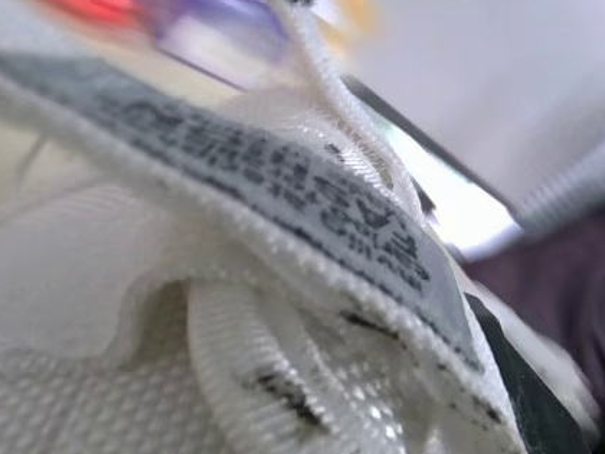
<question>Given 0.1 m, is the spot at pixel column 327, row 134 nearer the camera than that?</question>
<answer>yep</answer>
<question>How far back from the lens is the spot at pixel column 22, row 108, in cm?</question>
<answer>6.6 cm.</answer>
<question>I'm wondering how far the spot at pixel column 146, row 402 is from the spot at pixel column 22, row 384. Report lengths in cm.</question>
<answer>Roughly 1.6 cm in a straight line.</answer>
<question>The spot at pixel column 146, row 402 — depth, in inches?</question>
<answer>It's roughly 2.4 in from the lens.</answer>
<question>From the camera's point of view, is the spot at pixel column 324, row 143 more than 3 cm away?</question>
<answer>yep</answer>
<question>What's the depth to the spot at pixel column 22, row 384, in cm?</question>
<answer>Roughly 6.6 cm from the viewpoint.</answer>
